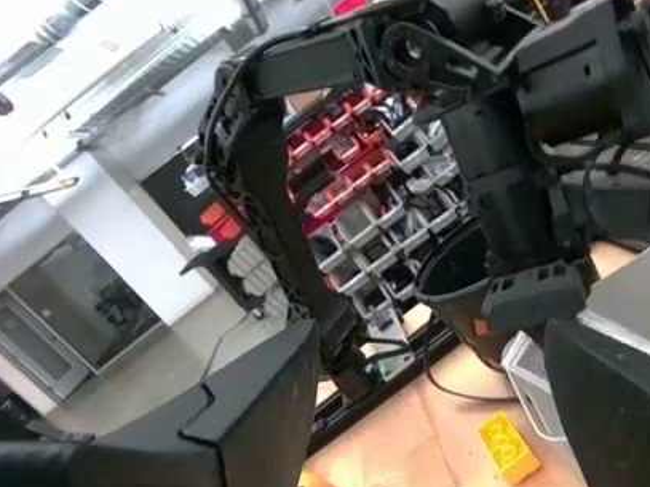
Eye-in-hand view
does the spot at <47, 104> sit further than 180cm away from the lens Yes
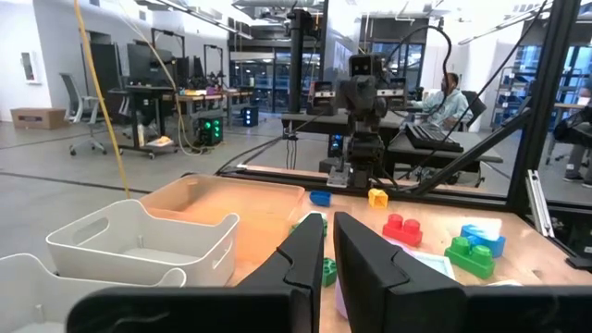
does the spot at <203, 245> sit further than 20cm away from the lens Yes
